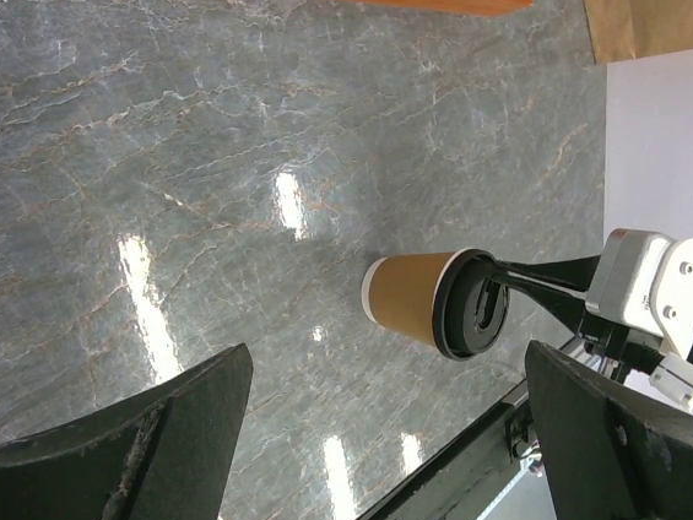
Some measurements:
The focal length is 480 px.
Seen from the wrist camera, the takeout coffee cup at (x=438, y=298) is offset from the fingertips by 3.5cm right.
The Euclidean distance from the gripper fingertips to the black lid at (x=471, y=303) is 20.9cm.
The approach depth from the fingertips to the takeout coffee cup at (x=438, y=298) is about 13.6cm.
